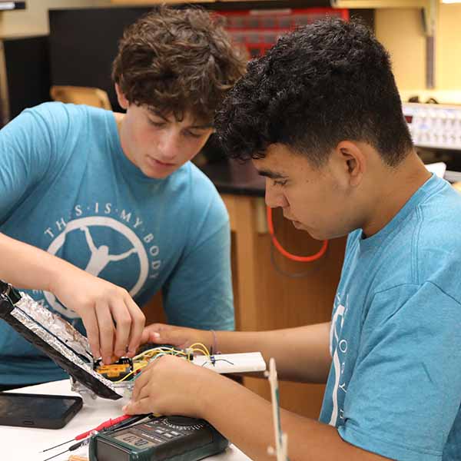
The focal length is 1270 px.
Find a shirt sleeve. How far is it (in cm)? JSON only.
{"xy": [203, 268], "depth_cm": 214.5}
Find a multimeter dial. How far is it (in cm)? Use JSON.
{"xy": [184, 422], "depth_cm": 157.1}
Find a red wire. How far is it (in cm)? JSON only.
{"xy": [288, 253], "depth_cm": 280.6}
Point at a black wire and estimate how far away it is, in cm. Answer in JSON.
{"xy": [295, 273], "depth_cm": 283.9}
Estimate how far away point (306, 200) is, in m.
1.571
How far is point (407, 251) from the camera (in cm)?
151.8
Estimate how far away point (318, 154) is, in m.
1.548
